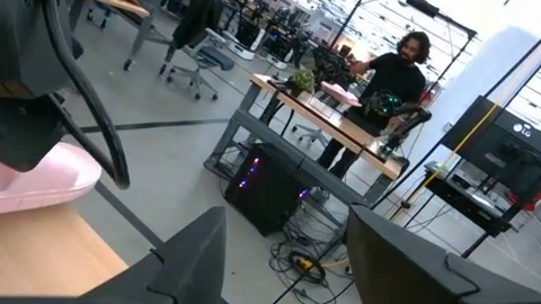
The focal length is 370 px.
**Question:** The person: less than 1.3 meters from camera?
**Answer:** No.

